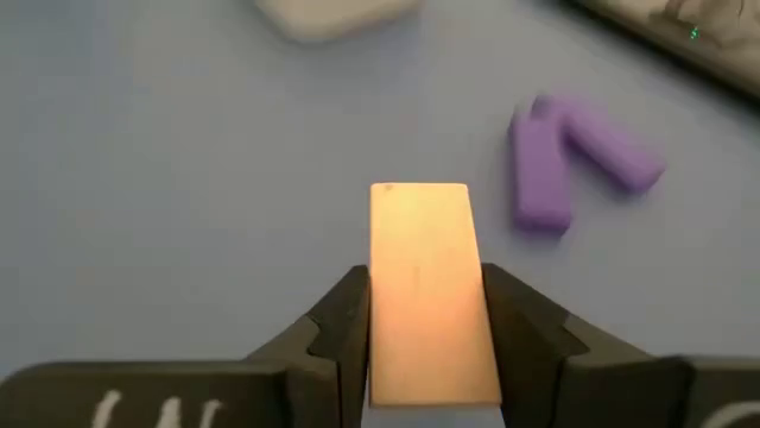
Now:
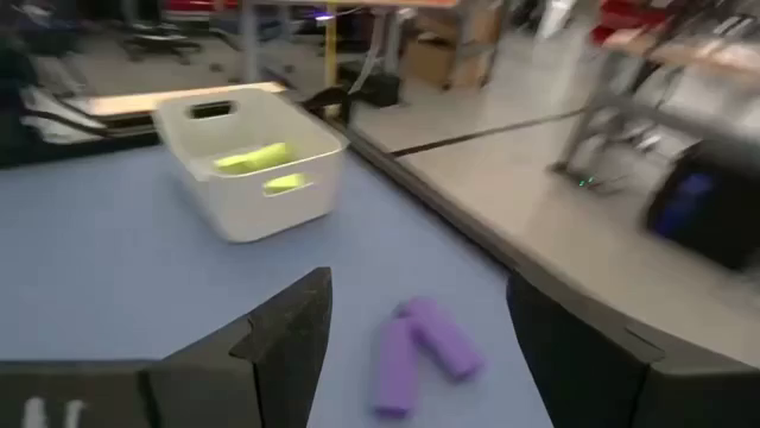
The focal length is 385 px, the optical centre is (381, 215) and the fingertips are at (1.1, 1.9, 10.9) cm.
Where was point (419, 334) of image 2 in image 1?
[571, 136]
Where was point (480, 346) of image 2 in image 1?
[655, 153]
